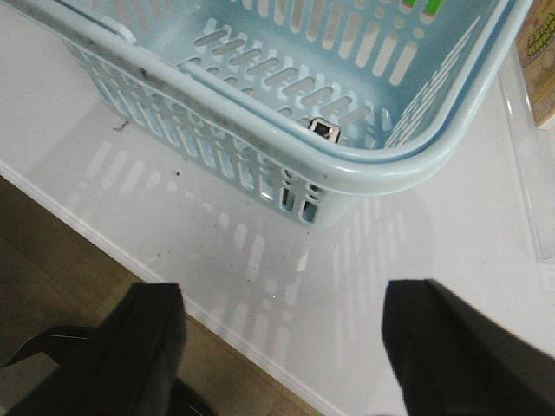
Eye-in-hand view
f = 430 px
<question>If you measured straight from the point at (404, 172) to the point at (542, 263) with a ruler, what would you get?
A: 18.9 cm B: 13.4 cm C: 26.6 cm D: 37.4 cm</question>
<answer>C</answer>
<question>How far does the camera sit from the point at (404, 172)?
A: 36.0 cm B: 20.5 cm</question>
<answer>B</answer>
<question>How far would I have to move to get from the point at (73, 279) to the point at (423, 296) in a straight line?
A: 342.5 cm B: 120.2 cm C: 202.9 cm D: 578.2 cm</question>
<answer>B</answer>
<question>camera-to-point at (542, 263) minus camera-to-point at (156, 80)?
A: 10.7 cm B: 6.9 cm C: 16.6 cm</question>
<answer>C</answer>
